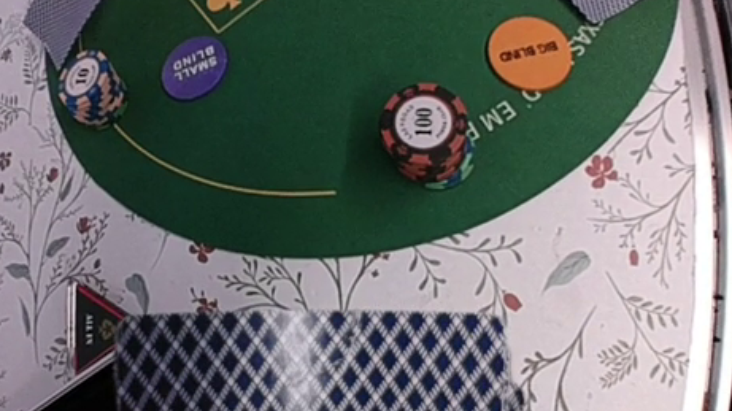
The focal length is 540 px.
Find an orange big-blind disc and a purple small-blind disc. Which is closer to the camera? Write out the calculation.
Orange big-blind disc: at (531, 51), depth ≈ 27.8 cm
Purple small-blind disc: at (196, 67), depth ≈ 33.2 cm
Comparison: 27.8 < 33.2
Closer to the camera: orange big-blind disc
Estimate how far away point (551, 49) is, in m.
0.274
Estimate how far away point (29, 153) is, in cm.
36.6
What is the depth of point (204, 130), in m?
0.324
